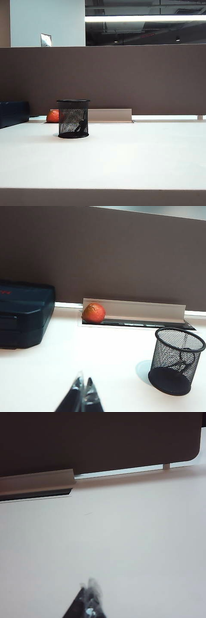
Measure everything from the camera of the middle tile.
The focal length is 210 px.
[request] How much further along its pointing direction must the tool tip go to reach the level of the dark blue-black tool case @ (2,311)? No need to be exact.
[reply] 12 inches
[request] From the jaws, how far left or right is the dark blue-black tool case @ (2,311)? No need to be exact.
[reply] left by 8 inches
